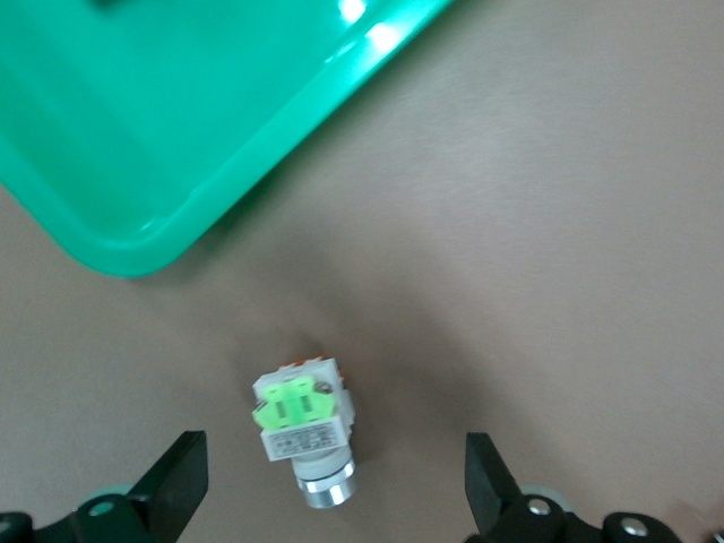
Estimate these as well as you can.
Q: sideways and vertical correction to aim the gripper at the green tray at pixel column 147, row 110 in centimetres? Just the number. Use signs: + is right and down.
A: [-9.1, -13.5]
Q: Measured only along the gripper's pointing direction, how far away from the fingertips is the green tray at pixel column 147, row 110 in centimetres? Just the number.
A: 4.9
